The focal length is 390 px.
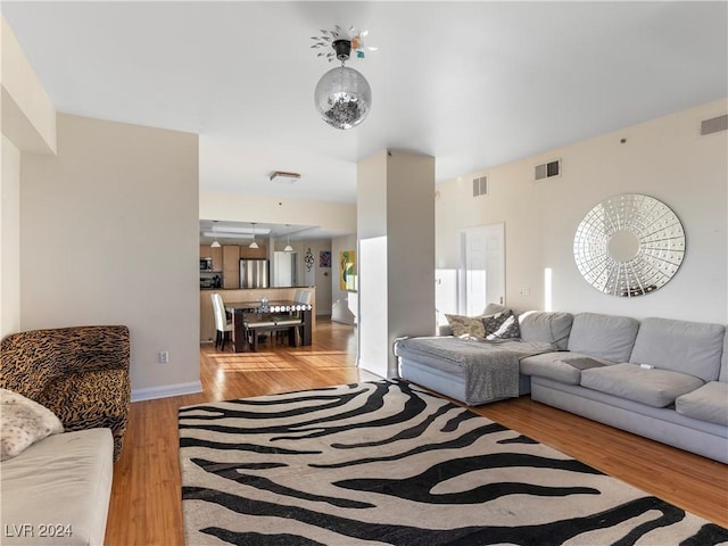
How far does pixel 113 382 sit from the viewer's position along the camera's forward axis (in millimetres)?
2928

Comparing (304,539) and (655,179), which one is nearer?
(304,539)

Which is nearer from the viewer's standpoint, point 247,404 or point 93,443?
point 93,443

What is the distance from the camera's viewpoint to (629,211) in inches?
162

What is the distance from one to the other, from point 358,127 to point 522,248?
2751 mm

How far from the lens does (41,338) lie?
324cm

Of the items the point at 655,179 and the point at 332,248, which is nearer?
the point at 655,179

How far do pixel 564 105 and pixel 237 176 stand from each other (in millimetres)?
4710

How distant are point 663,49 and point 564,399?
115 inches

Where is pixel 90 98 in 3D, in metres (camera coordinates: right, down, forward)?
(-2.37, -1.51, 3.41)

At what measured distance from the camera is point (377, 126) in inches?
163

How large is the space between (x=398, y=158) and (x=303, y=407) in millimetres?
3155

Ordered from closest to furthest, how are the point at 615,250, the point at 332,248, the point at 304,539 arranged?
the point at 304,539, the point at 615,250, the point at 332,248

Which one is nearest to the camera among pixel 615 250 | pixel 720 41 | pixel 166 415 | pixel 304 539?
pixel 304 539

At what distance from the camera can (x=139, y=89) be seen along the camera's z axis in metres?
3.25

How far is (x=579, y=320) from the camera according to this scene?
14.5 ft

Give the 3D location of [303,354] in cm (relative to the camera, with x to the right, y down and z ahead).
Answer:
(-98, 131, 633)

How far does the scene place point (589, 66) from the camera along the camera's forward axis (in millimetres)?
2932

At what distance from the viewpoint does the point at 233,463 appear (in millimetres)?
2697

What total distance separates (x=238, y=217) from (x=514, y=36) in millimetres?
6156

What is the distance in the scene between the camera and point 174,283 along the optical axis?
4152 mm

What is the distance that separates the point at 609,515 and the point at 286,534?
173 centimetres

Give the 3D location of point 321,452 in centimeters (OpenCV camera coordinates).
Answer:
(-31, 132, 289)
